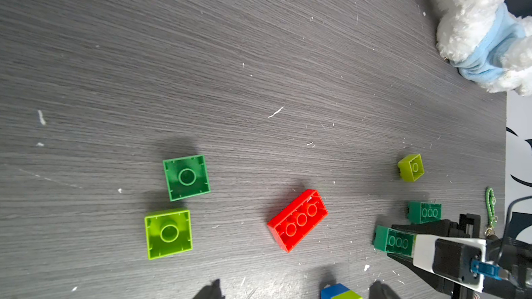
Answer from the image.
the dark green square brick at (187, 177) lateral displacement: 3.5in to the left.
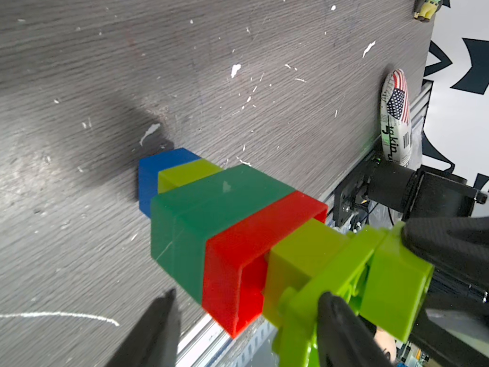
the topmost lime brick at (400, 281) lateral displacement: 2.4in to the right.
